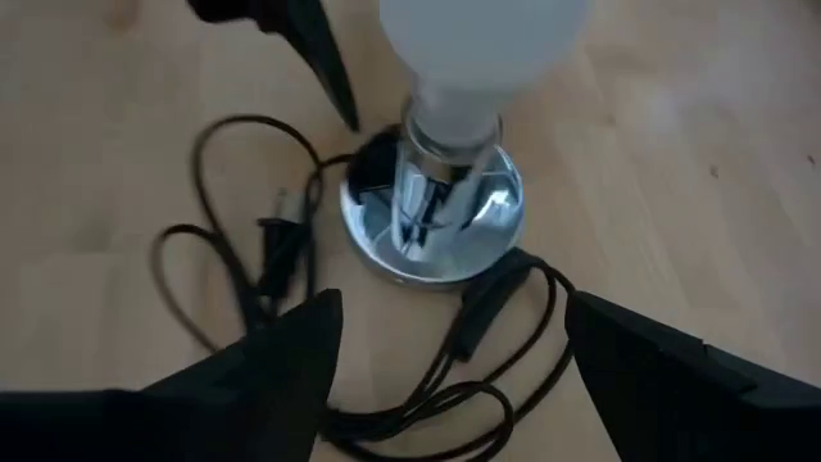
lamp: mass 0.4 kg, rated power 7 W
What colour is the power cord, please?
The power cord is black.
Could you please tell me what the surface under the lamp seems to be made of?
It seems to be made of wood.
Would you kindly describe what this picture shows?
A small lamp with a shiny round base and a white bulb stands on a pale surface with its cord and plug lying loosely around it, while dark gripper parts show at the edges of the view.
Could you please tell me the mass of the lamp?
The mass of the lamp is 0.4 kg.
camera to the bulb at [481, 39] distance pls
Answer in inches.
3.7
